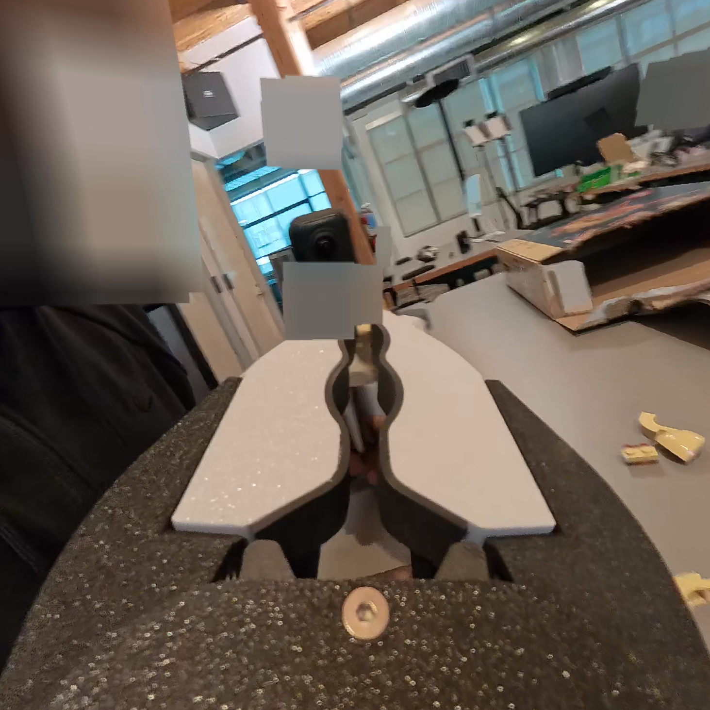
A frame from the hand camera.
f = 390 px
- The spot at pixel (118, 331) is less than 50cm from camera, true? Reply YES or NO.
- YES
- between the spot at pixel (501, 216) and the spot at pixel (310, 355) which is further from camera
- The spot at pixel (501, 216) is further away.
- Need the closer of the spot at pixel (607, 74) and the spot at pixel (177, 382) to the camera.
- The nearer one is the spot at pixel (177, 382).
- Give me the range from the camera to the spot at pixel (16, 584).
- About 18.9cm.
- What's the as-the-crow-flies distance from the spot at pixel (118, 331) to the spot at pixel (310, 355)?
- Roughly 33.3cm.
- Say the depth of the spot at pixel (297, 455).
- I'd say 7.6cm.
